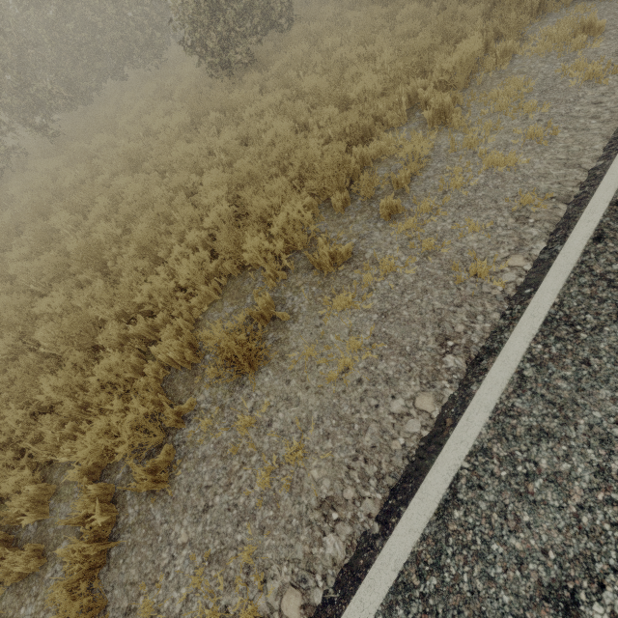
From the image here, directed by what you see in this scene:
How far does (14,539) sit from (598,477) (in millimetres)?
5825

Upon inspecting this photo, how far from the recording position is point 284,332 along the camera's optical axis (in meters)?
4.02

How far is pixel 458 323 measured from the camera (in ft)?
11.0

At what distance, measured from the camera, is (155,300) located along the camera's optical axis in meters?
4.96

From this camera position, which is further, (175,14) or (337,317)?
(175,14)

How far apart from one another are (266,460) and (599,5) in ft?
33.8

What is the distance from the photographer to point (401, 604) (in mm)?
2143

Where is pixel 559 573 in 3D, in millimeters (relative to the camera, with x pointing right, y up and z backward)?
(1597, -1683, -1969)

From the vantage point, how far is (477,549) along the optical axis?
2.17 m

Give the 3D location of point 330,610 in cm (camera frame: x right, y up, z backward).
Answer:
(16, -224, -229)

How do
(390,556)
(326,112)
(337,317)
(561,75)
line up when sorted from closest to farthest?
(390,556) < (337,317) < (561,75) < (326,112)

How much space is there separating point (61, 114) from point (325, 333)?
2059 centimetres

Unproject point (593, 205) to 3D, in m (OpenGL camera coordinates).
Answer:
(3.19, 1.16, -3.47)

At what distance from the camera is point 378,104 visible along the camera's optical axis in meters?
6.54

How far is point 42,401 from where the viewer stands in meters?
4.48

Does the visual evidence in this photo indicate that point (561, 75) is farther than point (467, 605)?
Yes

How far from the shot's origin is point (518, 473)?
2.33 metres

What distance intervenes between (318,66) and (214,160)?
4675mm

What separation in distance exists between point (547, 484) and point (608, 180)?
3.54m

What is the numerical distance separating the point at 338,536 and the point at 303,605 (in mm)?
530

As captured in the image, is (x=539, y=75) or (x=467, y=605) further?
(x=539, y=75)

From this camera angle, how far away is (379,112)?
6.23 meters

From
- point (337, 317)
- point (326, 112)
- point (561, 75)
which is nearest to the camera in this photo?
point (337, 317)
